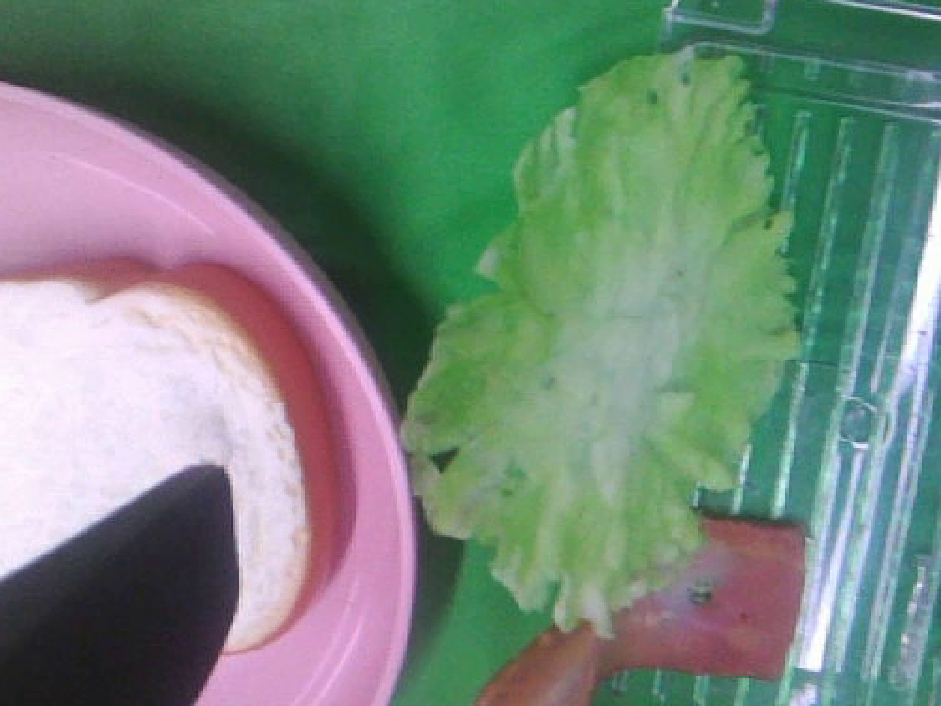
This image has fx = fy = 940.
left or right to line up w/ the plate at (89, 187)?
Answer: left
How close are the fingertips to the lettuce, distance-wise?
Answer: 2.4 inches
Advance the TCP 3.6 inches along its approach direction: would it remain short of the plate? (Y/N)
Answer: Y
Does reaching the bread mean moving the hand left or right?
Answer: left
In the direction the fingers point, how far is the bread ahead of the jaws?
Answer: 3.7 inches
